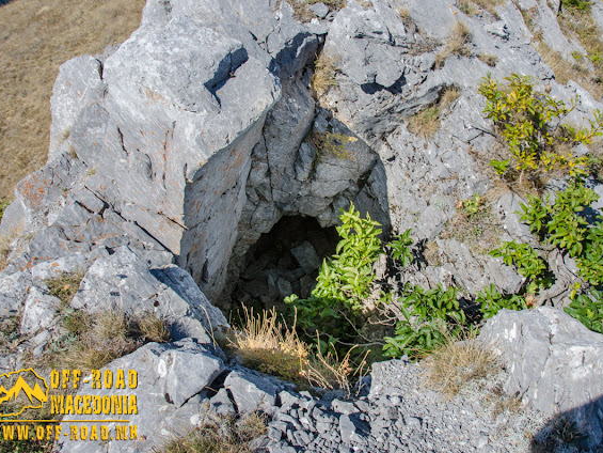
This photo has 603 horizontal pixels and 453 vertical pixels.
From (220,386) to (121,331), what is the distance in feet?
4.08

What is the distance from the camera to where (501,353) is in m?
3.69

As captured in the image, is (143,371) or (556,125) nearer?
(143,371)

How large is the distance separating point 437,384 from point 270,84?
4162 millimetres

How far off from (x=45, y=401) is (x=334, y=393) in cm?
286

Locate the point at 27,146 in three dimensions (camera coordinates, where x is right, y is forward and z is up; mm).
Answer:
(-9427, 13155, 2741)

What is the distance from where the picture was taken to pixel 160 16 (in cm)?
610

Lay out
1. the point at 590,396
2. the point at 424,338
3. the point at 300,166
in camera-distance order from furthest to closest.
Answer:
the point at 300,166 → the point at 424,338 → the point at 590,396

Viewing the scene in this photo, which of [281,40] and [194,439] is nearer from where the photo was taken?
[194,439]

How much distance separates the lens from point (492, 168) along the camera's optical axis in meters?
6.30

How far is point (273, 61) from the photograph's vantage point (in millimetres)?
5795

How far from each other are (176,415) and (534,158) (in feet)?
20.7

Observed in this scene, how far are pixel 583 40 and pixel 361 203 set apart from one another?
7.40 m

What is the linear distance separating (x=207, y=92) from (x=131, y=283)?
8.31ft

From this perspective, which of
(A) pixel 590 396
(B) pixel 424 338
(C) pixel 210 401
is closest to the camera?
(A) pixel 590 396

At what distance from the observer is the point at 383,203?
754cm

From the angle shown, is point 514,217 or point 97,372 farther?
point 514,217

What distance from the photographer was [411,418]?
343 centimetres

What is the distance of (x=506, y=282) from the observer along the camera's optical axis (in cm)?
584

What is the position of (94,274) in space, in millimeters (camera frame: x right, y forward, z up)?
(-2398, 4405, -552)

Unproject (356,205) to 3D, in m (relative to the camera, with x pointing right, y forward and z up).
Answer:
(1.22, 8.07, 0.46)

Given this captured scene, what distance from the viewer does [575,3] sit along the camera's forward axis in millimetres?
9725

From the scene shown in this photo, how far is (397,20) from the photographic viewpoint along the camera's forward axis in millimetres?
6878
